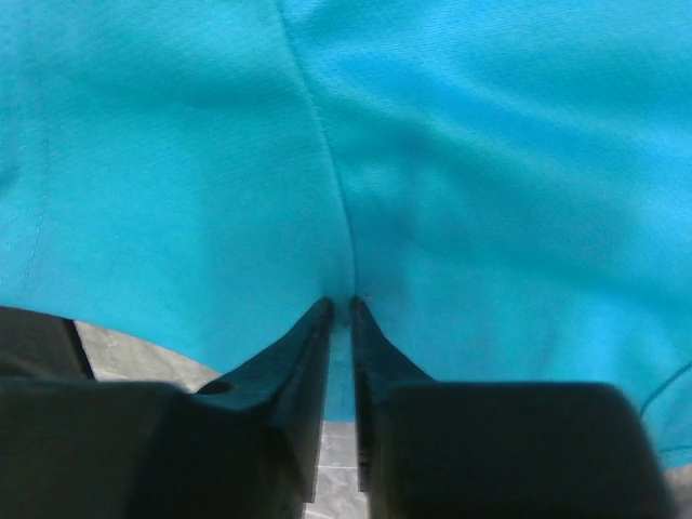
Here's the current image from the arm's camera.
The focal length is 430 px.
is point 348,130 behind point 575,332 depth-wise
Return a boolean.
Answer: False
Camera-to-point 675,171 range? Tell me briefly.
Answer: Point 675,171 is at a depth of 11.7 centimeters.
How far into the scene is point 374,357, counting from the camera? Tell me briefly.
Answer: The camera is separated from point 374,357 by 9.3 centimeters.
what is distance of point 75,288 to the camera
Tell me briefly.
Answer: The z-distance from the camera to point 75,288 is 15.9 centimeters.
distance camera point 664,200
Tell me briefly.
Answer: The distance from the camera to point 664,200 is 12.2 centimeters.
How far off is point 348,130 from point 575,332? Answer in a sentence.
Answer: The direct distance between point 575,332 and point 348,130 works out to 10.5 centimeters.
